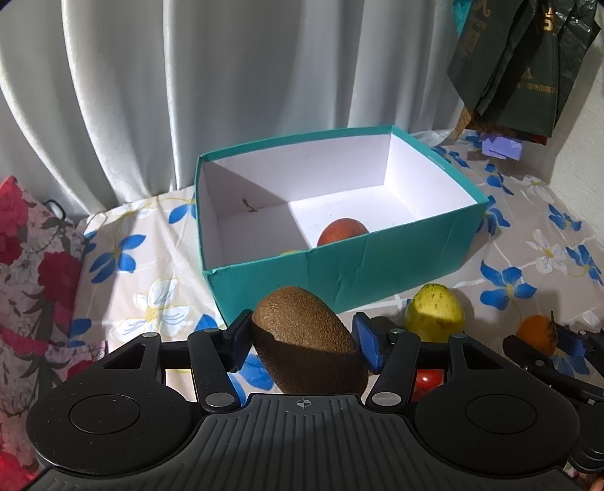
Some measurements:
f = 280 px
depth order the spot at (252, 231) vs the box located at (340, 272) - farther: The spot at (252, 231).
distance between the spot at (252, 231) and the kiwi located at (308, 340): 282 mm.
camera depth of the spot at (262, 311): 128 mm.
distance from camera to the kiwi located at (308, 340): 116 mm.
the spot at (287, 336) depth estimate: 118 mm.
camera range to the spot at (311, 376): 112 mm.
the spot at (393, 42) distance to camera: 403 mm.
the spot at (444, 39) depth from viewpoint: 412 mm.
